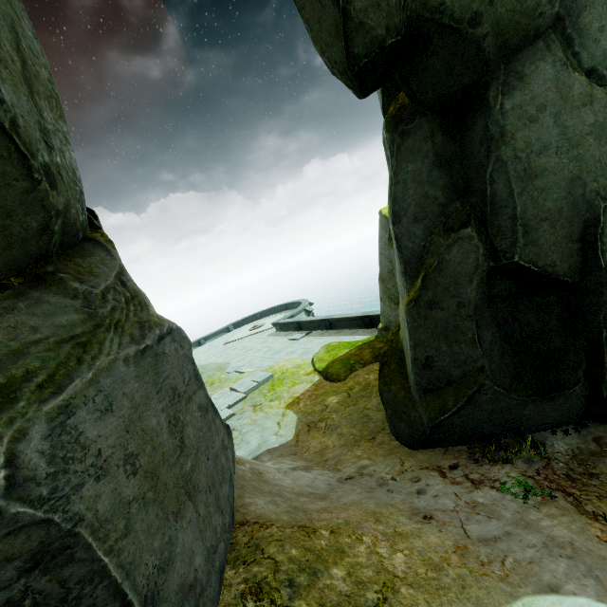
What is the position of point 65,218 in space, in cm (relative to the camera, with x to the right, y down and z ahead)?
(-174, -62, 222)

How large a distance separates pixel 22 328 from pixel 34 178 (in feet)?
2.98

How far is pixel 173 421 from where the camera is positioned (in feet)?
7.65

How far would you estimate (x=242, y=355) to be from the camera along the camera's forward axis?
23.0m

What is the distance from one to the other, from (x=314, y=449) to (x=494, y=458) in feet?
13.1

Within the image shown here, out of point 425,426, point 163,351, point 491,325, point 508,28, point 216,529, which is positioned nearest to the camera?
point 163,351

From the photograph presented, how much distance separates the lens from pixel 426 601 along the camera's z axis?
277 cm

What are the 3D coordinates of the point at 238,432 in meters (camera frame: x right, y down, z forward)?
(-2.17, 4.33, 10.16)

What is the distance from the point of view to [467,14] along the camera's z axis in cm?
398

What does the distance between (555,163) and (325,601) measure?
19.4 feet

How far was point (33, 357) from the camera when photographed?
1.64 m

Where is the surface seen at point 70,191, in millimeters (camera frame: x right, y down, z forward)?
(-1738, -839, 2266)

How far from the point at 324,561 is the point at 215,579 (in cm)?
117

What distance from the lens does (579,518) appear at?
3805 millimetres

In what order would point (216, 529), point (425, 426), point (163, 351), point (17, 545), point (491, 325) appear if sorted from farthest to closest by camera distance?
point (425, 426) > point (491, 325) > point (216, 529) > point (163, 351) > point (17, 545)

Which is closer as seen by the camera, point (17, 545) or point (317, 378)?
point (17, 545)

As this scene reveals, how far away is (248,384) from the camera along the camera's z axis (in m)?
13.7

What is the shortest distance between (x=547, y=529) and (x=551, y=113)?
5.43 metres

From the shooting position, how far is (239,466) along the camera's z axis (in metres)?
4.90

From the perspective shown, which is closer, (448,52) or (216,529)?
(216,529)

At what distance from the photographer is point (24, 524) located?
131cm

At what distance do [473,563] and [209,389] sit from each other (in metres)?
14.5

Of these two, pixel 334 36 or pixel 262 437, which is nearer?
pixel 334 36
